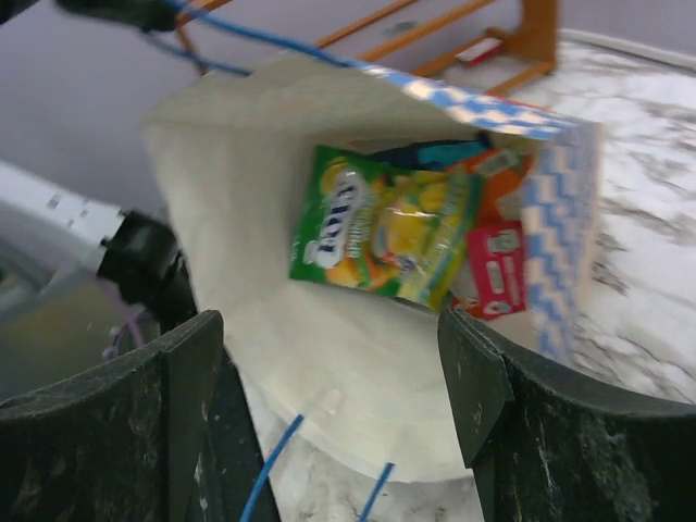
the green-yellow packet at (386, 234) offset from gripper (L/R)	4.5 cm right
the orange packet at (505, 179) offset from gripper (L/R)	15.3 cm right
forward fingertip travel left to the green-yellow packet at (386, 234)	20.1 cm
